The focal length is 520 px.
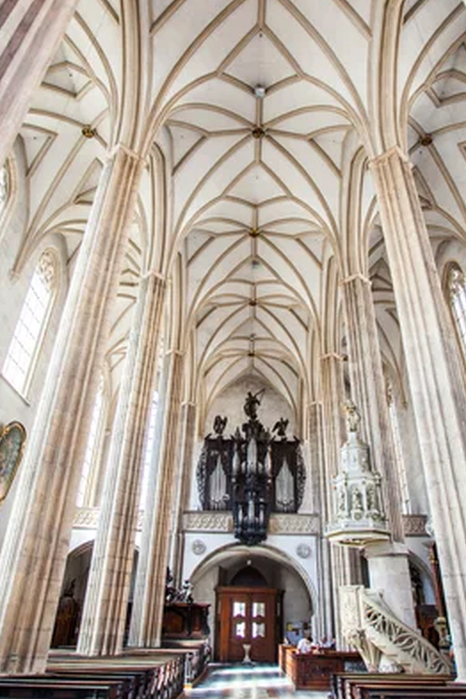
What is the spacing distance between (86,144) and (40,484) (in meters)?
10.4

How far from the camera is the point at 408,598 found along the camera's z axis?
34.8ft

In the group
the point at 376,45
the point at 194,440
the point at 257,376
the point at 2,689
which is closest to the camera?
the point at 2,689

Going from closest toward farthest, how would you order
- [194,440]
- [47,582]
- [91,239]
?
[47,582] < [91,239] < [194,440]

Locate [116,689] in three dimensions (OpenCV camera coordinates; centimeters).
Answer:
(-118, 344, 562)

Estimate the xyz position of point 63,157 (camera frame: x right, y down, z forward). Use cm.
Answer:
(-469, -535, 1417)

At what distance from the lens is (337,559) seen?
630 inches

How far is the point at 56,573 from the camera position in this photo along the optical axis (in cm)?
684

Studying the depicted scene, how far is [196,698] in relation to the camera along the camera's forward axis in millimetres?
11985

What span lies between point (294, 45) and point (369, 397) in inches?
348

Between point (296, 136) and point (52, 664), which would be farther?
point (296, 136)

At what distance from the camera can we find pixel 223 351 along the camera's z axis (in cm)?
2639

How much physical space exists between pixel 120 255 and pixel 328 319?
1158 cm

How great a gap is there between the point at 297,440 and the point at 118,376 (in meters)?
9.01

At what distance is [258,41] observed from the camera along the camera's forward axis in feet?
41.0

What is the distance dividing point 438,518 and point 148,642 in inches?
353

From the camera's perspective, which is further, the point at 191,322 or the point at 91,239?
the point at 191,322

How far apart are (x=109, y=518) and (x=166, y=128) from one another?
1038cm

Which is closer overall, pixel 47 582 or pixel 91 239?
pixel 47 582

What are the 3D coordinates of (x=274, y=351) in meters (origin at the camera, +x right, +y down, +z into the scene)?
(2.18, 0.01, 26.68)

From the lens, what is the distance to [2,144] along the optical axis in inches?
188

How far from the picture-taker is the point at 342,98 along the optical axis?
40.5 ft

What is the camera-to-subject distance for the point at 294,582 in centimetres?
2456
